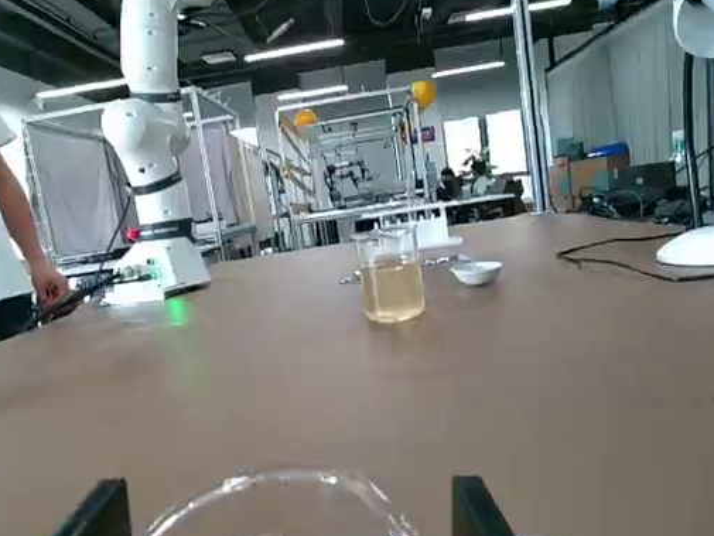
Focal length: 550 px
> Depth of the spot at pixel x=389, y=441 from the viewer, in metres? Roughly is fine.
Close to 0.32 m.
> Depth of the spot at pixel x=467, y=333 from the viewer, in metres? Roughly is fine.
Close to 0.53 m.
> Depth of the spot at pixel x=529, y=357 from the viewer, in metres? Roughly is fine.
Close to 0.44 m.
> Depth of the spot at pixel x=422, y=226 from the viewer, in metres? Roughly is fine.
Close to 1.29 m.
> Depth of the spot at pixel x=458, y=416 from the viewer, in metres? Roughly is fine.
Close to 0.34 m.
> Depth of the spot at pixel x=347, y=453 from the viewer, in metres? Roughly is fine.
Close to 0.31 m.
